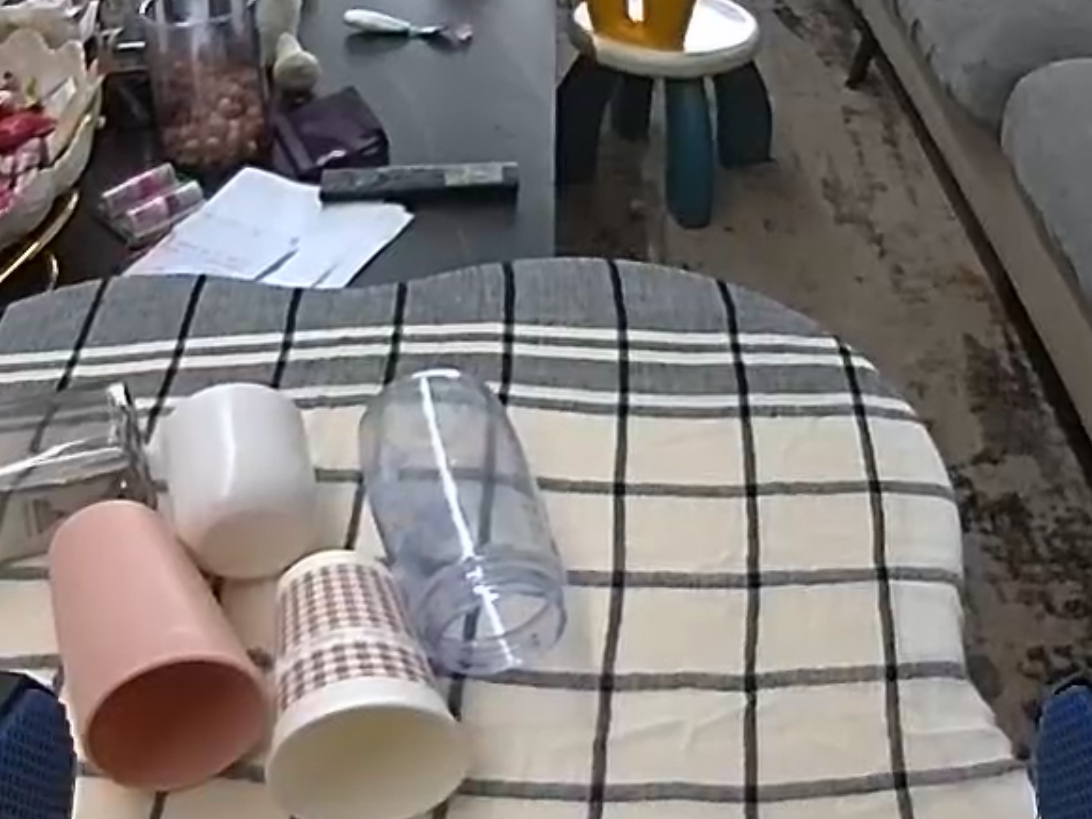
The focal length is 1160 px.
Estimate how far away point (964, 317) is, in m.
1.46
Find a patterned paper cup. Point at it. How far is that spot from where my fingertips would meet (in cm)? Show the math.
Where the fingertips would meet: at (563, 670), depth ~ 12.9 cm
Patterned paper cup: at (364, 750), depth ~ 39.0 cm
Ahead = object depth - fingertip depth = 39.0 - 12.9 = 26.1 cm
Right of the fingertips ~ -6.8 cm
Down from the fingertips ~ 10.4 cm
Straight-line distance = sqrt(ahead**2 + right**2 + down**2) = sqrt(26.1**2 + (-6.8)**2 + 10.4**2) = 28.9 cm
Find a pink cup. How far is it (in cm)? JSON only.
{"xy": [144, 605], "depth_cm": 41.1}
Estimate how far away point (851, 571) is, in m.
0.51
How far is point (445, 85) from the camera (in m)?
1.07
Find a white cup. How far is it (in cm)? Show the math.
Position in the image: (228, 452)
Edges: (218, 387), (255, 577)
Apparent size = sqrt((255 - 218)**2 + (577 - 387)**2) = 194 px
Actual size ~ 8.5 cm
Depth = focal length * actual size / apparent size = 1160 * 8.5 / 194 = 50.8 cm
